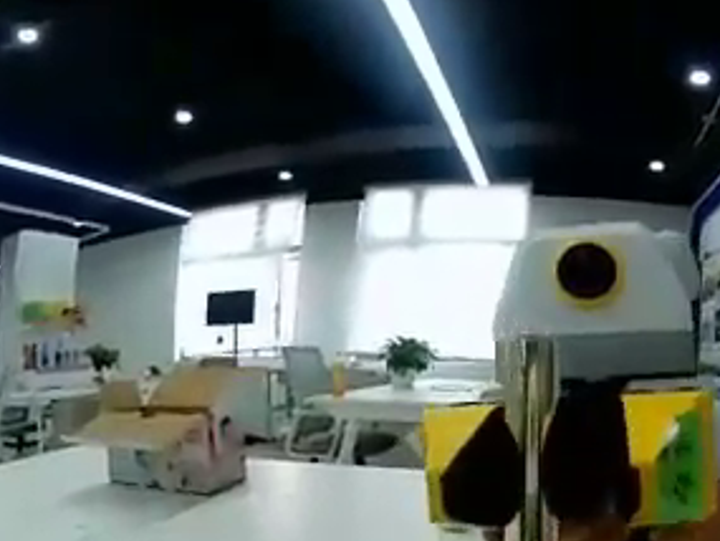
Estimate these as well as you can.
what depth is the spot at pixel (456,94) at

Around 11.3 ft.

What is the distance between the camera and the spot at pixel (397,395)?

Around 8.6 ft.

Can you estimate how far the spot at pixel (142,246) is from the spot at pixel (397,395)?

Around 14.5 ft.

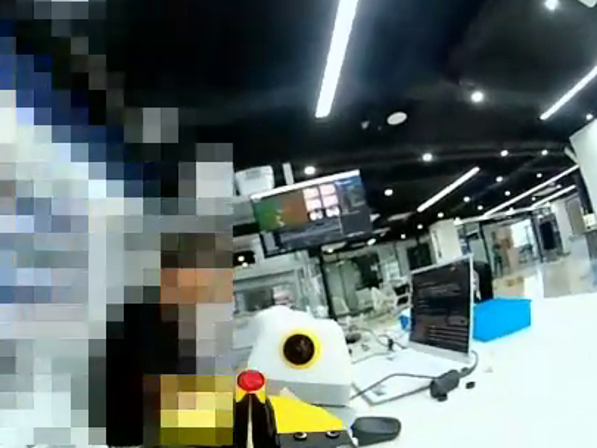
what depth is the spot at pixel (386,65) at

Around 8.4 ft.

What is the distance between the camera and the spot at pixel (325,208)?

Around 5.6 ft.

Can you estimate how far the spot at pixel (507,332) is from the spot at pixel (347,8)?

Around 6.2 ft.

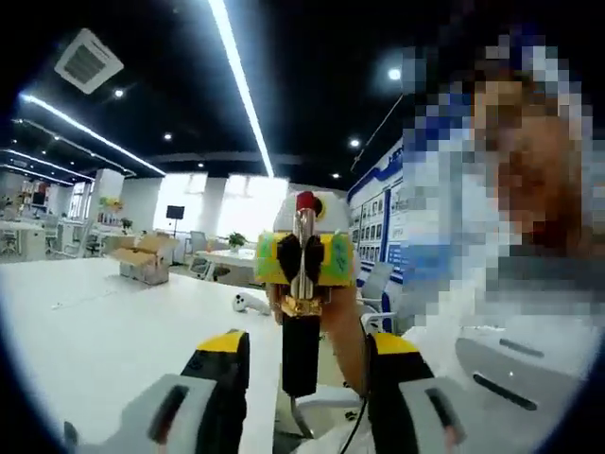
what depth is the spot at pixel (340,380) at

Around 1.0 ft.

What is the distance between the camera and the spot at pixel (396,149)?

Around 8.6 ft.

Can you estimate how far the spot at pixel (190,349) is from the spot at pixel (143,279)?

Around 1.8 ft.

